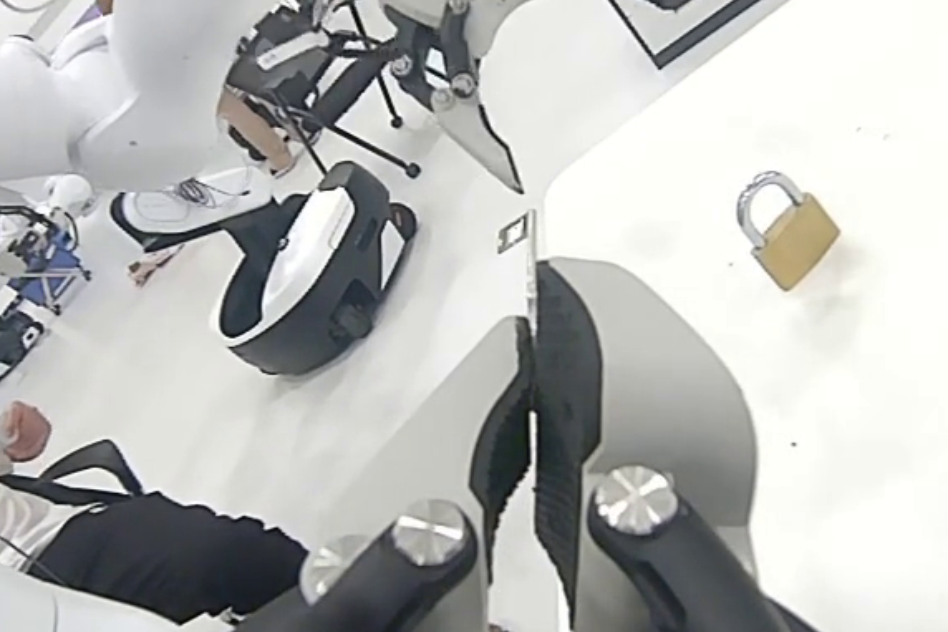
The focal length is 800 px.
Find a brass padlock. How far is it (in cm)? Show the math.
Pixel: (799, 234)
Edges: (754, 253), (811, 196)
Size in the image = sqrt((811 - 754)^2 + (253 - 196)^2) = 81 px
True size ≈ 4.2 cm
Depth = focal length * true size / size in the image = 800 * 4.2 / 81 = 41.5 cm
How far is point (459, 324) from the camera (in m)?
2.177
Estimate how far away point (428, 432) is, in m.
0.104
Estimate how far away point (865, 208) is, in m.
0.424
